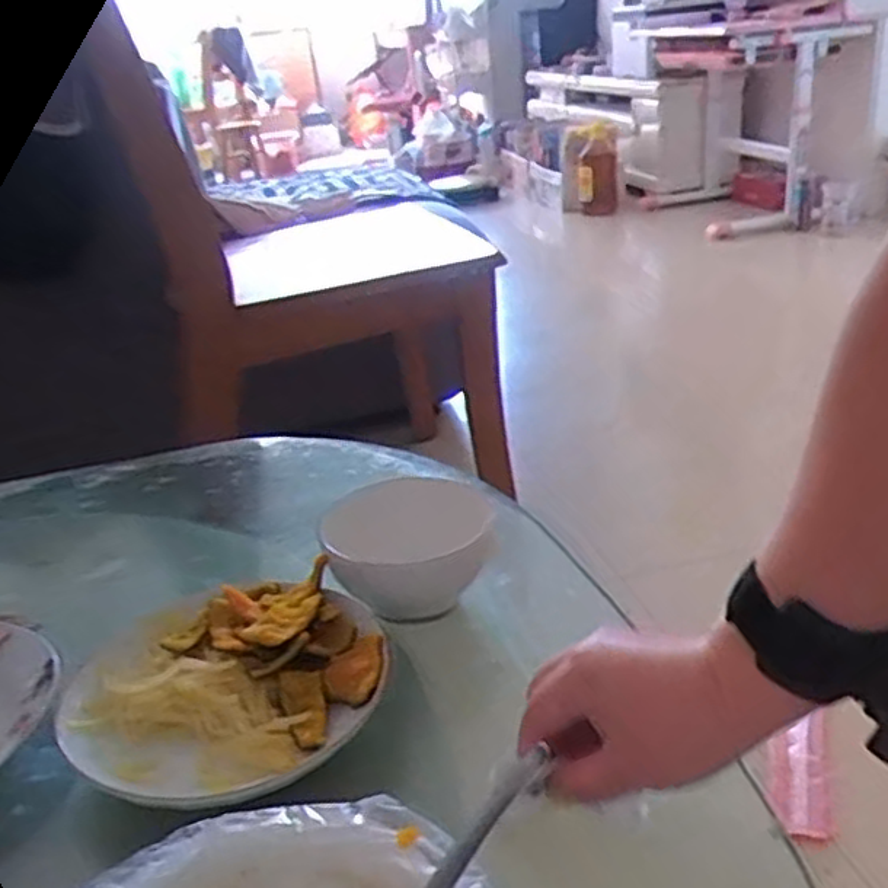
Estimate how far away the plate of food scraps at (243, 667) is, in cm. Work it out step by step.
Opposite edges: (72, 765), (384, 631)
True size ~ 18.4 cm
Size in the image = sqrt((384 - 72)**2 + (765 - 631)**2) = 340 px
Focal length ~ 900 px
Depth = focal length * true size / size in the image = 900 * 18.4 / 340 = 48.7 cm
